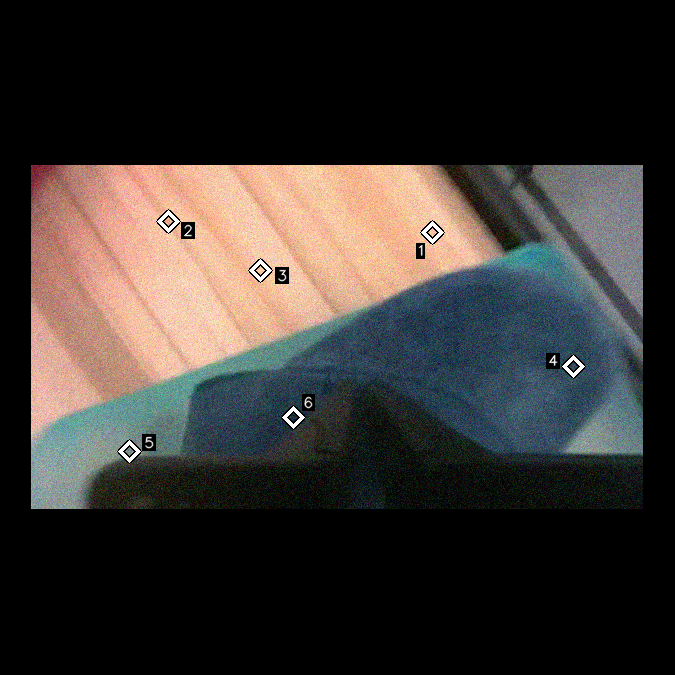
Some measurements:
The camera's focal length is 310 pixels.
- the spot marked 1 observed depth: 0.228 metres
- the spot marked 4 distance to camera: 0.137 metres
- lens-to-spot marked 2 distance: 0.203 metres
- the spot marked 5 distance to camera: 0.179 metres
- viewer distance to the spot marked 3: 0.206 metres
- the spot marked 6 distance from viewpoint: 0.120 metres
